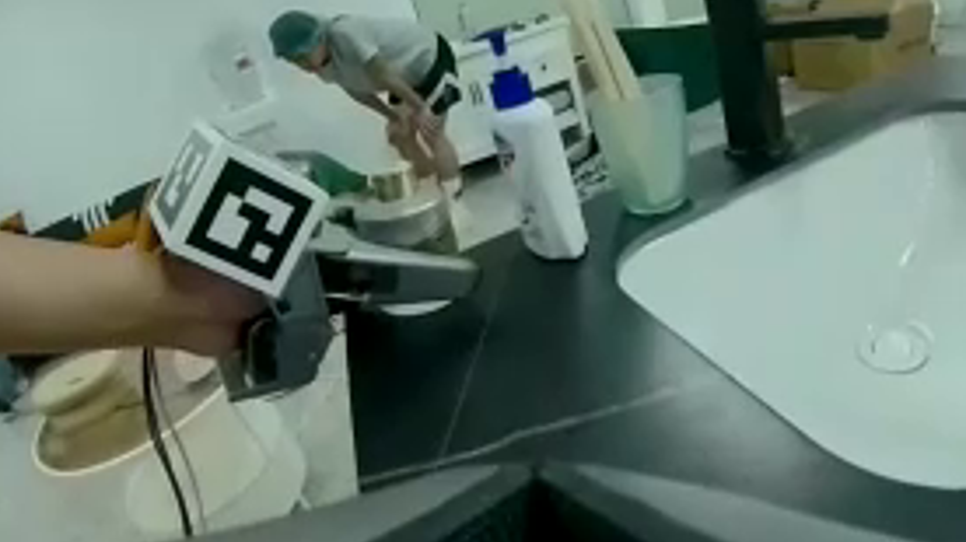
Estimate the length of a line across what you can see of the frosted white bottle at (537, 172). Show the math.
Physical size ≈ 13.9 cm
Edge pixels: (508, 66), (562, 258)
Size in the image = √((562 - 508)² + (258 - 66)²) = 199 px
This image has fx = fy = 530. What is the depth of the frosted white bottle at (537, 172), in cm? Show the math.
Distance = focal length × physical size / size in the image = 530 × 13.9 / 199 = 37.0 cm
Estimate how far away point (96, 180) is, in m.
2.556
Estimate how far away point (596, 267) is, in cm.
36.2
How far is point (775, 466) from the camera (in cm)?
18.4
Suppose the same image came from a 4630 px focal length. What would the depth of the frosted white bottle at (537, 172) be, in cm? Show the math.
Distance = focal length × physical size / size in the image = 4630 × 13.9 / 199 = 323.4 cm
